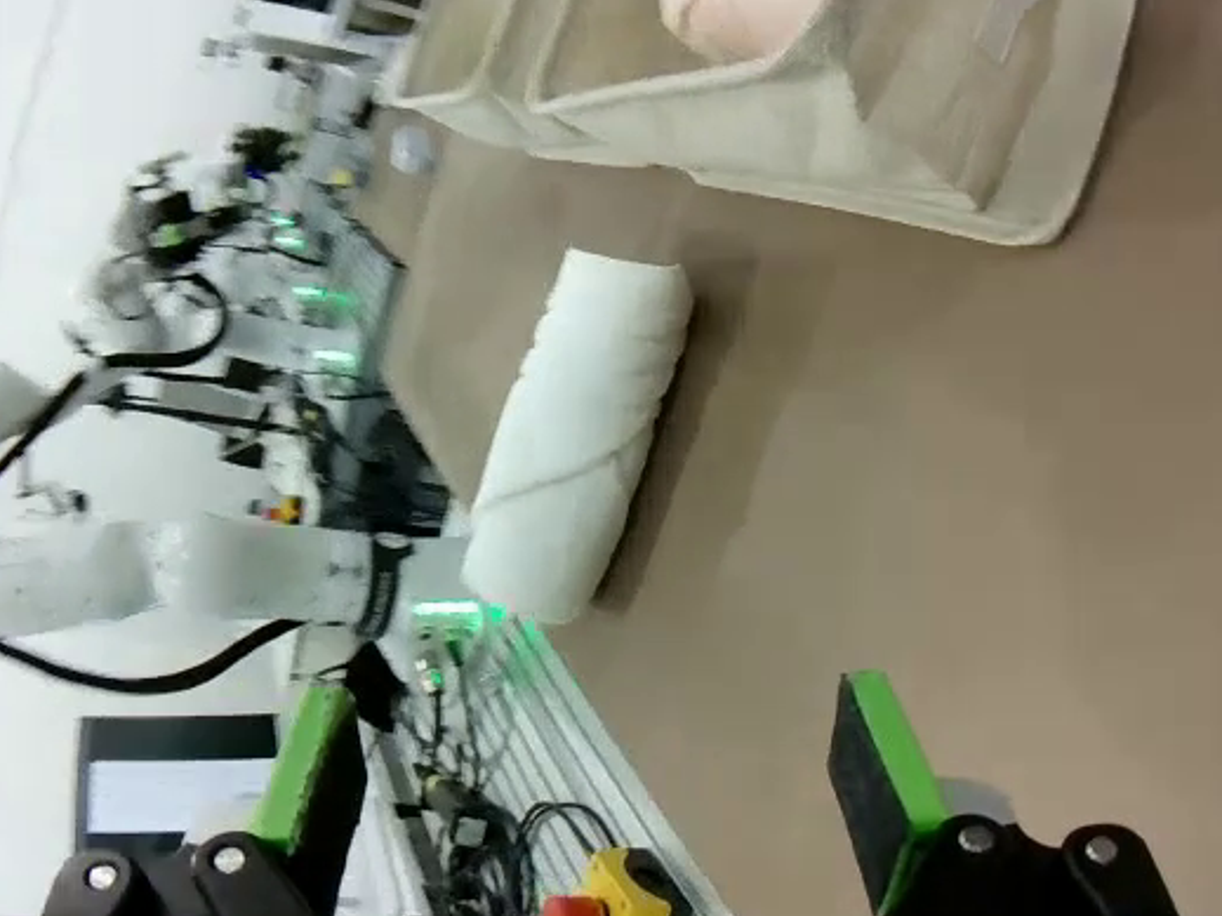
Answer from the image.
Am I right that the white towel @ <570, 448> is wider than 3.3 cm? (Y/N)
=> Y
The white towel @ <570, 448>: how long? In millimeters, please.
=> 206 mm
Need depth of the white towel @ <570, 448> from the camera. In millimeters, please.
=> 452 mm
